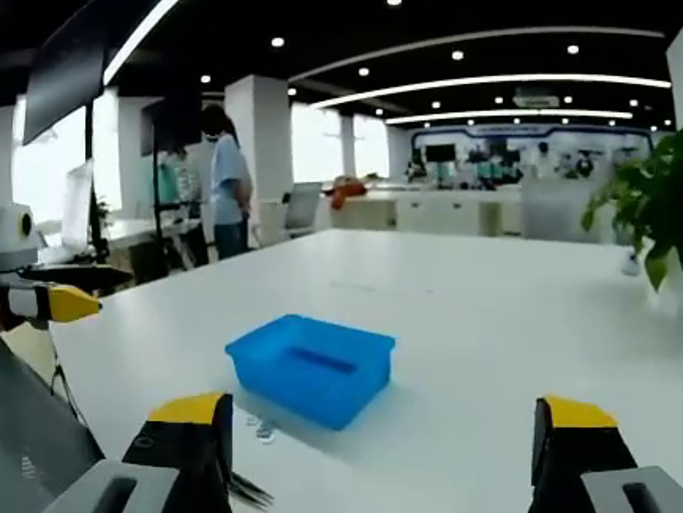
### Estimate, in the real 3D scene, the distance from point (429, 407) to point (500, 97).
~5.28 meters

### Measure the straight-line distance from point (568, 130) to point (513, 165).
~1.08 meters

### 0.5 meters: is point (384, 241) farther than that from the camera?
yes

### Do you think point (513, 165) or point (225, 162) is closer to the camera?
point (225, 162)

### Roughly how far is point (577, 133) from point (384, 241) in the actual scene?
~4.62 meters

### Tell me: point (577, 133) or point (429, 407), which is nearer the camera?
point (429, 407)

